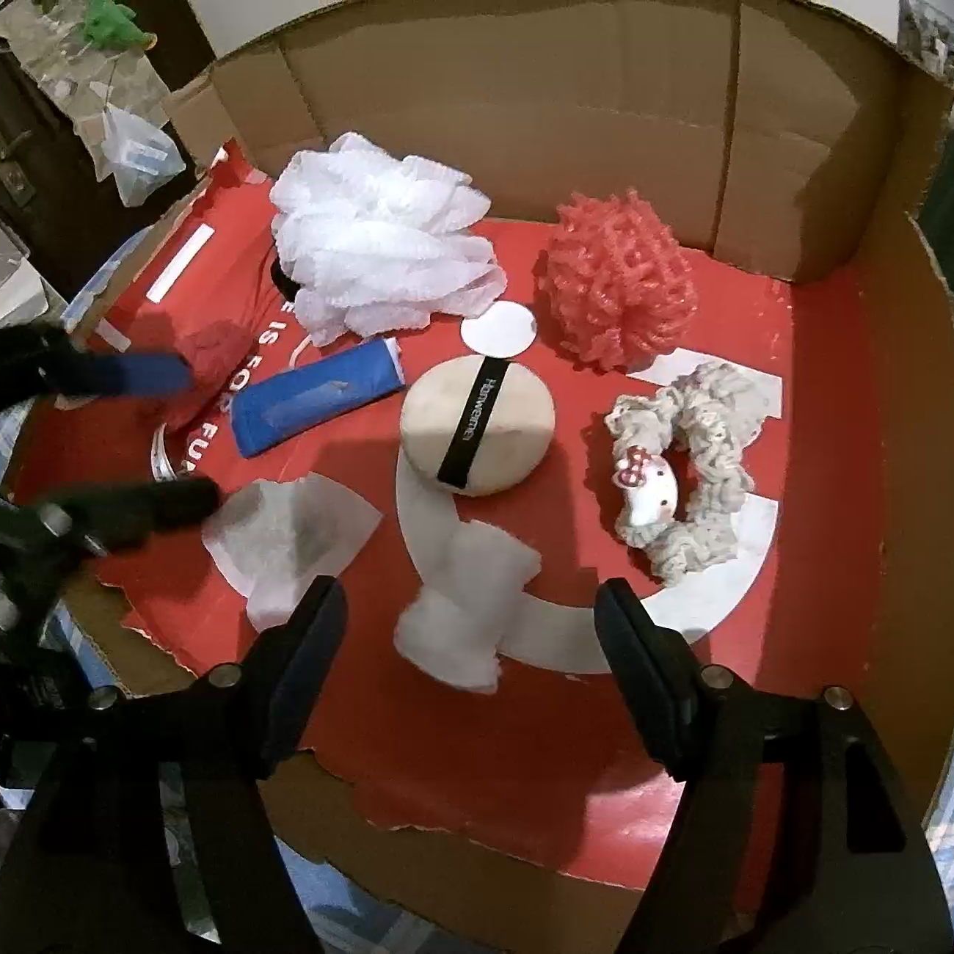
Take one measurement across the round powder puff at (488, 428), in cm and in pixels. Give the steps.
Physical span ≈ 5.1 cm
Edges: (402, 412), (550, 440)
Span in the image = √((550 - 402)² + (440 - 412)²) = 151 px
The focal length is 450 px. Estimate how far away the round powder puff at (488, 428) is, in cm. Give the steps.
Distance from the camera = focal length · physical span / span in the image = 450 · 5.1 / 151 = 15.2 cm
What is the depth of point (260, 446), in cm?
17.3
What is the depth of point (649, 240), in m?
0.114
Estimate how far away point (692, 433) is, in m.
0.116
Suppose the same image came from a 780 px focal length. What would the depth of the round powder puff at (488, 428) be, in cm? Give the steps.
Distance from the camera = focal length · physical span / span in the image = 780 · 5.1 / 151 = 26.3 cm
